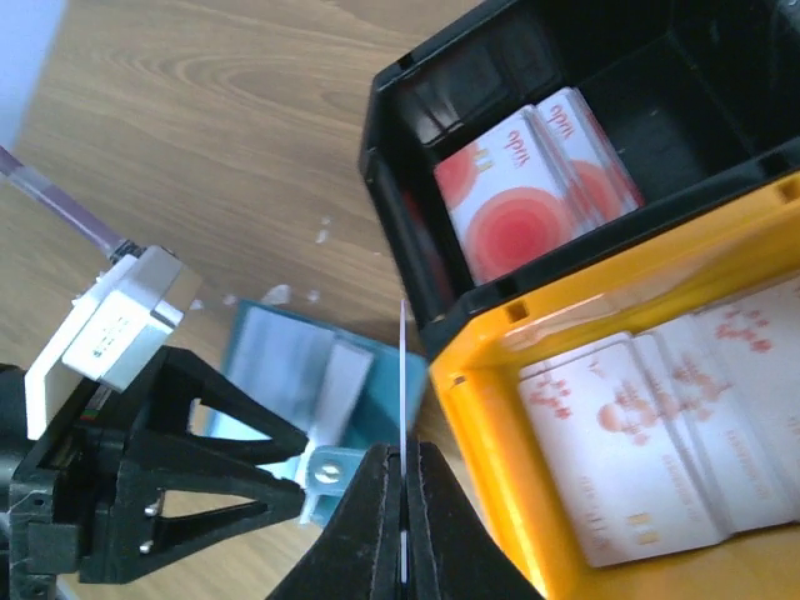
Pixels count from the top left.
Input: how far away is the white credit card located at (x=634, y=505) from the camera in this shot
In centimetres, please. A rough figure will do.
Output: approximately 20 cm
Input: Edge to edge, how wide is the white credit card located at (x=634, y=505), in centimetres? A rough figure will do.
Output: approximately 5 cm
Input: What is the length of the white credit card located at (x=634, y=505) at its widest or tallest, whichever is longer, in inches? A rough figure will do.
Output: approximately 3 in
